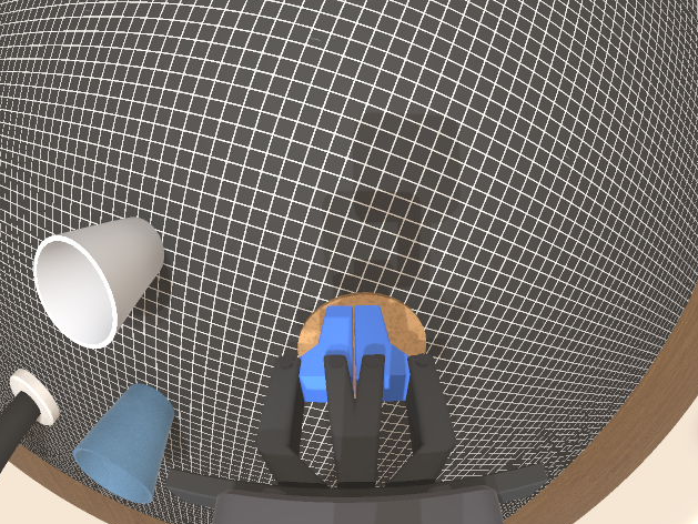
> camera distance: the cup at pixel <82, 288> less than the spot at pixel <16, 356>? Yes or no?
Yes.
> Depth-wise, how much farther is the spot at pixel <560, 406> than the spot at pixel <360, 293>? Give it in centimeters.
Looks like 6.9 centimeters.
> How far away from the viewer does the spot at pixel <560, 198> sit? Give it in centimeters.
It's roughly 20.9 centimeters from the lens.
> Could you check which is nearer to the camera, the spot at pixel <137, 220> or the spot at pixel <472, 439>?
The closer one is the spot at pixel <137, 220>.
